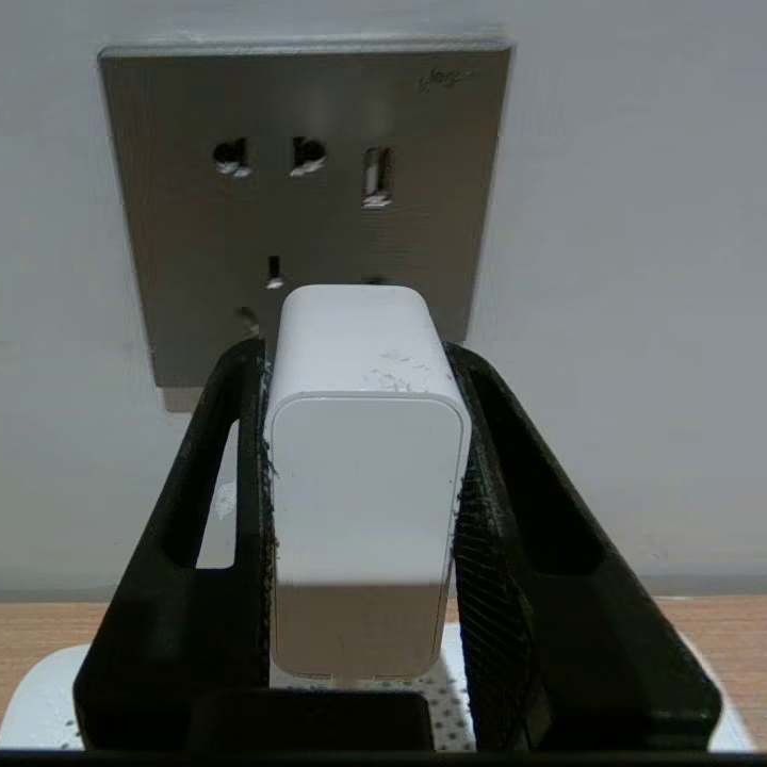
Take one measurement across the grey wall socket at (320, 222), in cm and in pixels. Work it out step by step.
Real span ≈ 9.3 cm
Opposite edges: (126, 230), (486, 217)
Span in pixels = √((486 − 126)² + (230 − 217)²) = 360 px
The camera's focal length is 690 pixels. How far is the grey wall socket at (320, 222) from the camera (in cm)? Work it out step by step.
Depth = focal length × real span / span in pixels = 690 × 9.3 / 360 = 17.8 cm
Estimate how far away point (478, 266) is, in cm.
19.7
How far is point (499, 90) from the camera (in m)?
0.159
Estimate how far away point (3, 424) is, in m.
0.228
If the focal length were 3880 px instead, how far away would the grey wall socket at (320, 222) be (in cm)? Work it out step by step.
Depth = focal length × real span / span in pixels = 3880 × 9.3 / 360 = 100.2 cm
